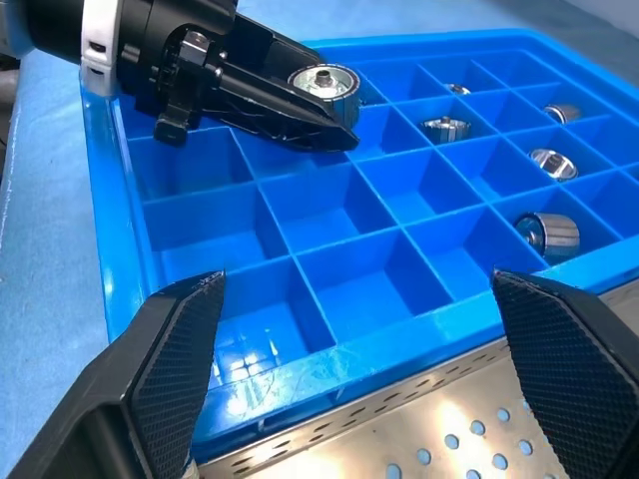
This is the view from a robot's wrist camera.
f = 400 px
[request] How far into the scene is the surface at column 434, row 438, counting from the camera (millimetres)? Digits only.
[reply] 168
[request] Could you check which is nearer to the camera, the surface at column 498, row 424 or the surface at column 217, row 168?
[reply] surface at column 498, row 424
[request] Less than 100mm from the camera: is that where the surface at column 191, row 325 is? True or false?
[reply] true
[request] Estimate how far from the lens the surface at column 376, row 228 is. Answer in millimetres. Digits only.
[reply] 213
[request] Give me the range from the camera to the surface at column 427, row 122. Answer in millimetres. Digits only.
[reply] 267
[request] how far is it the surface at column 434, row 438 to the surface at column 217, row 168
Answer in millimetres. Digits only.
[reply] 177
